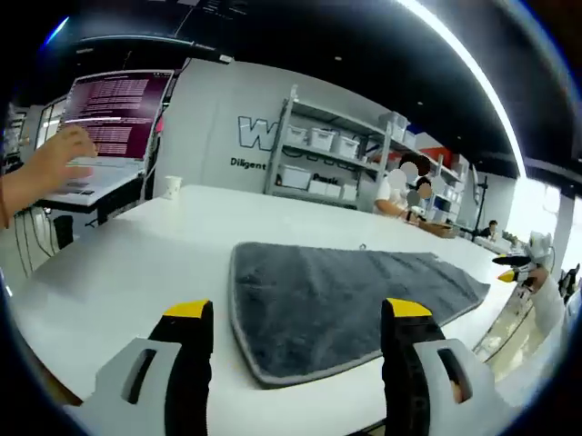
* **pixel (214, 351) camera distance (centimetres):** 14.6
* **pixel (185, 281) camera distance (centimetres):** 24.1
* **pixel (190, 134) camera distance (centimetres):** 225.9
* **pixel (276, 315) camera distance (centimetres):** 21.8
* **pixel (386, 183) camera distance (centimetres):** 158.5
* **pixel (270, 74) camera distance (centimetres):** 237.6
